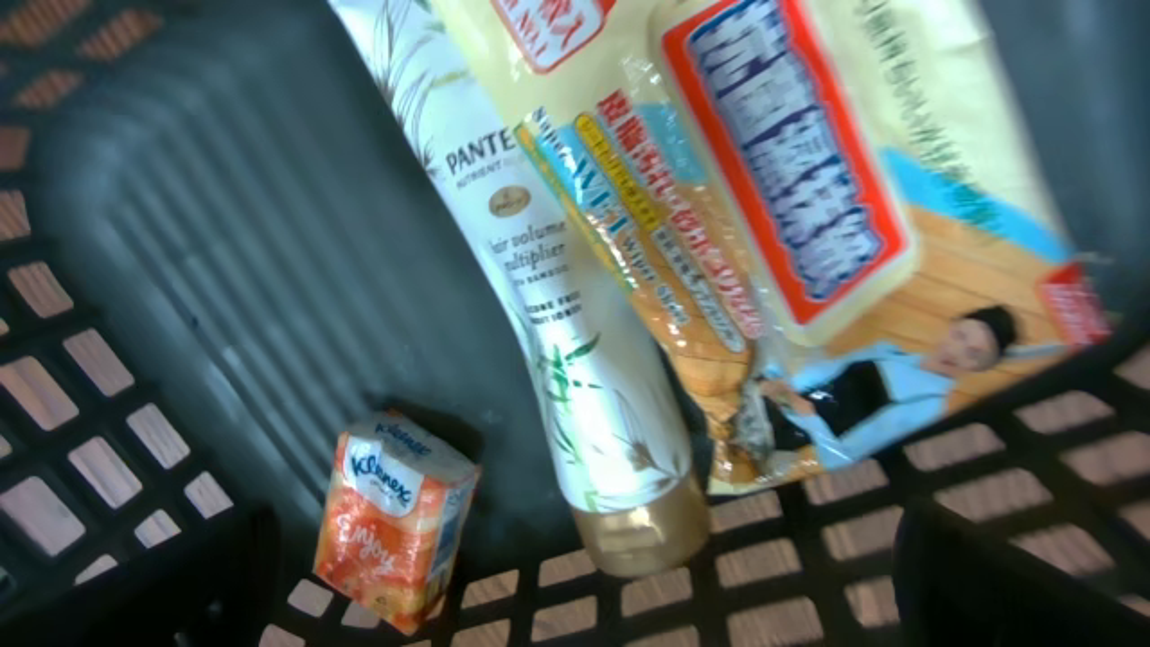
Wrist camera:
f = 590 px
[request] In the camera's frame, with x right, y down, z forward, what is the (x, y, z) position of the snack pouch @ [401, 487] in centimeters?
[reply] (-6.4, 6.0, 21.3)
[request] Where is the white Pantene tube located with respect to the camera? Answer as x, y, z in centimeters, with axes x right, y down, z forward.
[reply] (1.1, 2.9, 17.6)
